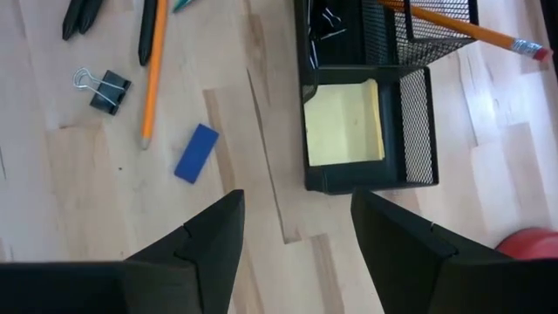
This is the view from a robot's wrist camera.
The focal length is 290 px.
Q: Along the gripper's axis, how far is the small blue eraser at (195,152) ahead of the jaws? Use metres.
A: Roughly 0.136 metres
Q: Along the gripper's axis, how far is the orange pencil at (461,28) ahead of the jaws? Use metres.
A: Roughly 0.119 metres
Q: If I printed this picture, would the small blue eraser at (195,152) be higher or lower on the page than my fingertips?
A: Higher
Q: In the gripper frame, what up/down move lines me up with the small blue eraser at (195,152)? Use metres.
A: Down 0.027 metres
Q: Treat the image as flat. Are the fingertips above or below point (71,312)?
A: Above
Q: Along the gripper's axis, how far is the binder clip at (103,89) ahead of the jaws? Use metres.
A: Roughly 0.142 metres
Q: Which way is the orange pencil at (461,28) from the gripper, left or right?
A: Right
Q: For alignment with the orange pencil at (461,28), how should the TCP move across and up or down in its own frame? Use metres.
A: Right 0.117 metres / up 0.070 metres
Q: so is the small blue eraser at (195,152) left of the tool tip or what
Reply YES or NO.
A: YES
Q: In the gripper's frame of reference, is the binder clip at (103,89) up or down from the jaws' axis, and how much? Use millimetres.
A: Up 26 millimetres
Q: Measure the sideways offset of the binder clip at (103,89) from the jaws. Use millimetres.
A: Left 155 millimetres
